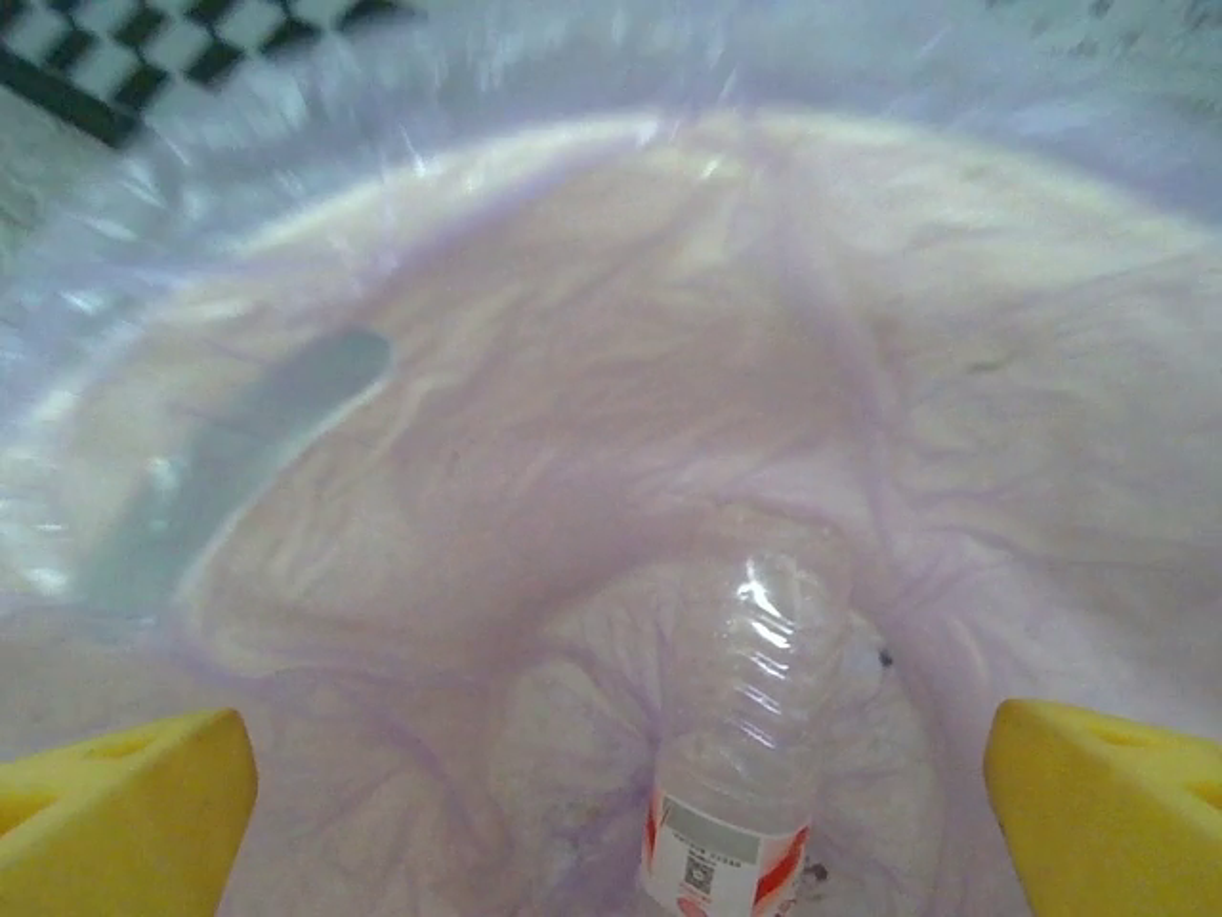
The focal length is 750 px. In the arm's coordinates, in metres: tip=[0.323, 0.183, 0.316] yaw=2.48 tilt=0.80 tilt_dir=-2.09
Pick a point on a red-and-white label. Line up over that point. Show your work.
Red-and-white label: at (711, 858)
Where the gripper would land: (703, 732)
Offset right in the image ≈ 0.000 m
Offset up in the image ≈ -0.046 m
Image right, in the arm's axes = (cos(yaw), sin(yaw)) = (cos(2.48), sin(2.48)) = (-0.789, 0.614)
Image up, in the arm's axes = (-sin(yaw), cos(yaw)) = (-0.614, -0.789)
Move = offset right * image right + offset up * image up = 0.000 * (-0.789, 0.614) + (-0.046) * (-0.614, -0.789) = (0.028, 0.036) m
Target = tip + move = (0.323, 0.183) + (0.028, 0.036) = (0.351, 0.219) m
Distance to move = sqrt(0.028^2 + 0.036^2) = 0.046 m
Lined up already (within 0.02 m)? 0.046 >= 0.02, so no
